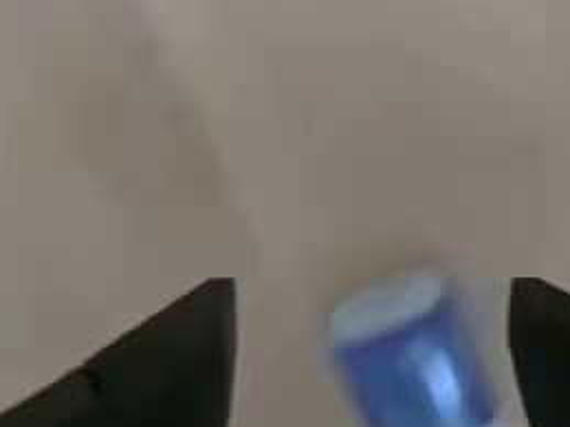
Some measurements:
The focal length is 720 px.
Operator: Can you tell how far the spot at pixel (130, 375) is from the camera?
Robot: 2.9 in
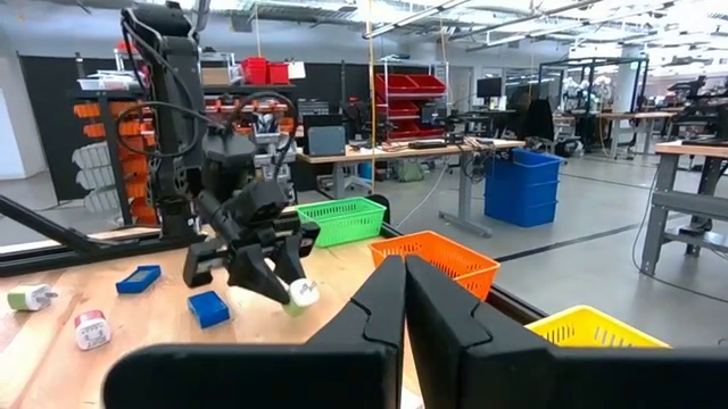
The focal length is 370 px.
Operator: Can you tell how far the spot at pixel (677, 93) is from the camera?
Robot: 170.5 in
